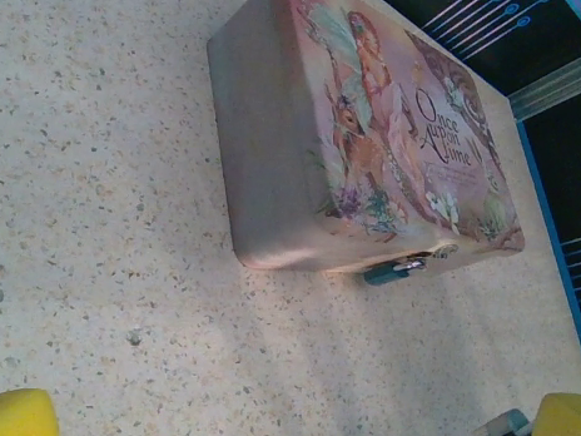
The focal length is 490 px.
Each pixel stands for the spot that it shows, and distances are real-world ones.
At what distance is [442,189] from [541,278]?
0.396m

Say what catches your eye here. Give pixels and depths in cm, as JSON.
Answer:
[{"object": "pink tin", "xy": [361, 127], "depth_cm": 29.0}, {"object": "padlock", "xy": [393, 272], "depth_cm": 34.8}]

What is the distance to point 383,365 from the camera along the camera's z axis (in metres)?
0.363

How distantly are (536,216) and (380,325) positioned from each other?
1.496 feet

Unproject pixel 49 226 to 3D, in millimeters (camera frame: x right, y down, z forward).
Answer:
(-116, 4, 232)

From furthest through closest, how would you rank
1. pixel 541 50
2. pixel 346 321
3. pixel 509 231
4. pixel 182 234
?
pixel 541 50, pixel 509 231, pixel 346 321, pixel 182 234

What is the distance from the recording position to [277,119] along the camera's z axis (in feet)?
0.924

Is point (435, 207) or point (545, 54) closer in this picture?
point (435, 207)

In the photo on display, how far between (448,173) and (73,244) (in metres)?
0.255

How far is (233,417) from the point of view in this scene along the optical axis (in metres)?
0.261

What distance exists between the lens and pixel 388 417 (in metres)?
0.345

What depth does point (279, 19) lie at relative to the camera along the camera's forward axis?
0.290 meters

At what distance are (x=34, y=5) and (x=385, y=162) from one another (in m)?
0.216

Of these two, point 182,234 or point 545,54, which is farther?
point 545,54

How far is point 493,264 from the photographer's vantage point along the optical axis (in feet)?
1.822

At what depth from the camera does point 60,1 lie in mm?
281

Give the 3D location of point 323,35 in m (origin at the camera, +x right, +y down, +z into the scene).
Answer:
(0.020, -0.109, 0.296)

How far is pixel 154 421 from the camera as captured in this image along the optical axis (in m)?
0.232
